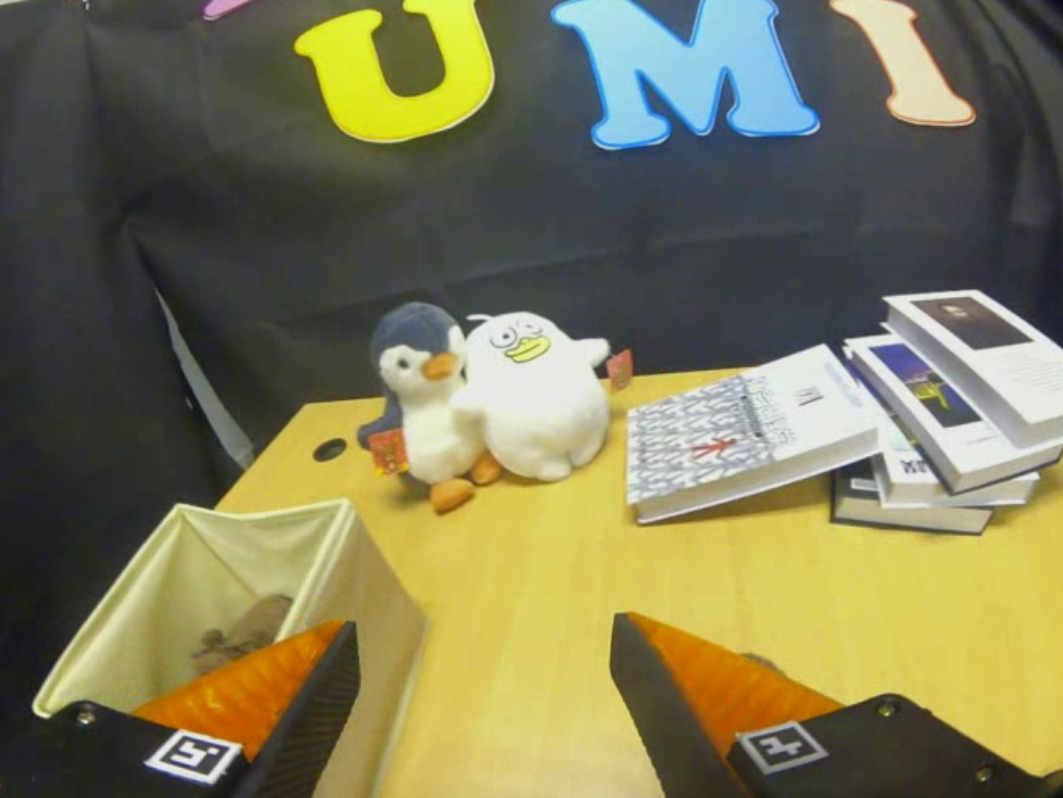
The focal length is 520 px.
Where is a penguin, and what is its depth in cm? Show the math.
Pixel: (536, 398)
Opposite edges: (468, 382), (608, 411)
Size in pixels = √((608 − 468)² + (411 − 382)²) = 143 px
Actual size ≈ 15.5 cm
Distance = focal length × actual size / size in pixels = 520 × 15.5 / 143 = 56.4 cm
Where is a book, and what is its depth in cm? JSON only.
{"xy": [768, 425], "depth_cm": 44.1}
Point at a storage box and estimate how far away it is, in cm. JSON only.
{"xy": [218, 560], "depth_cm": 42.2}
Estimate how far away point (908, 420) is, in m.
0.365
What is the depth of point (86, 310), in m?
0.758
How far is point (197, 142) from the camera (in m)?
0.718
